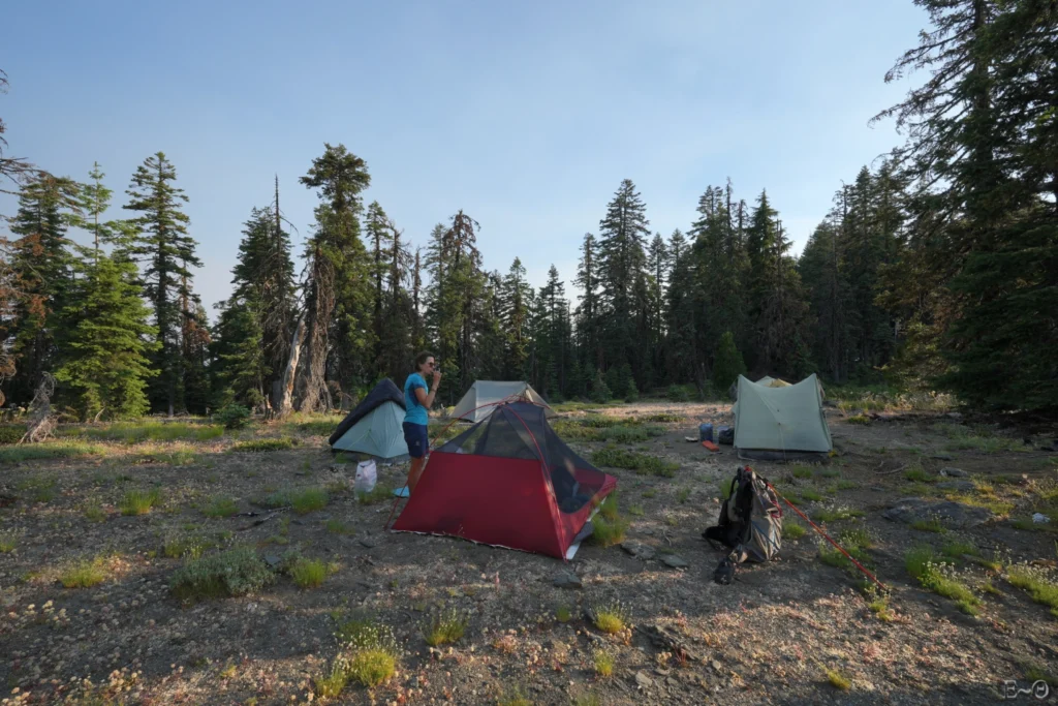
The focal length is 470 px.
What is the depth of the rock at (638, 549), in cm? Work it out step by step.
Edges: (620, 544), (655, 554)
Physical size ≈ 44.1 cm
Size in the image = sqrt((655 - 620)^2 + (554 - 544)^2) = 36 px
Distance from the camera = focal length * physical size / size in the image = 470 * 44.1 / 36 = 575.8 cm
